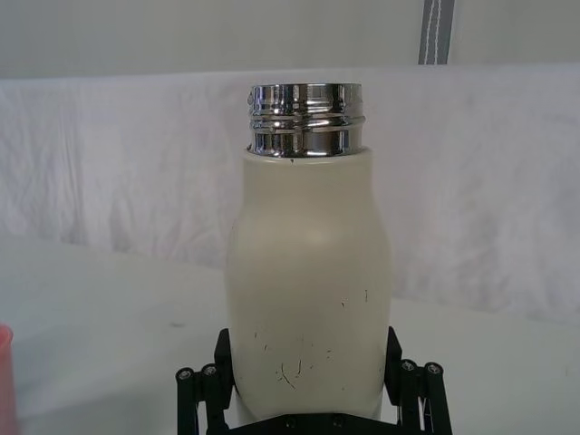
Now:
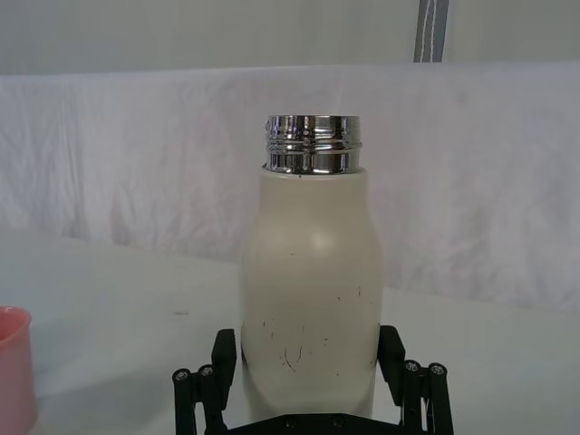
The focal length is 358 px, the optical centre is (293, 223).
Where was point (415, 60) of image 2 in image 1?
[420, 62]
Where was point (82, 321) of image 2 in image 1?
[74, 332]
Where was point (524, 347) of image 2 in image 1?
[536, 363]
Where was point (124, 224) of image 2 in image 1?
[123, 230]
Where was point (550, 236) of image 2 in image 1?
[561, 244]
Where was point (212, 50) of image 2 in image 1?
[213, 53]
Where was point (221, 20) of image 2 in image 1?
[223, 23]
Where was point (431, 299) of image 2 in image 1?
[437, 310]
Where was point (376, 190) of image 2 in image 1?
[380, 197]
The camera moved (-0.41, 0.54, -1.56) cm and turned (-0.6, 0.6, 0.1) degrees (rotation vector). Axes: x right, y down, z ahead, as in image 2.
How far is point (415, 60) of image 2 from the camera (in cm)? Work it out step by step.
Same point in image 1: (420, 62)
Lens distortion: small
Corrected for the turn = (420, 62) rotated by (0.6, -0.6, -0.1) degrees = (416, 58)
Parallax in y = 58 - 60 = -2 px, too small to triangulate
Depth by eye: about 67.8 cm
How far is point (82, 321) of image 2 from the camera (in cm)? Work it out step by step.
Same point in image 1: (74, 332)
Lens distortion: small
Corrected for the turn = (74, 332) rotated by (0.6, -0.6, -0.1) degrees = (70, 329)
Parallax in x = 70 - 82 = -12 px
Pixels from centre = 70 - 293 = -223 px
Depth = (focal length * move right - pixels from centre * move ahead) / parallax = (358 * (-0.41) - (-223) * (-1.56)) / (-12) = (-146.78 - 347.88) / (-12) = -494.66 / (-12) = 41.2 cm
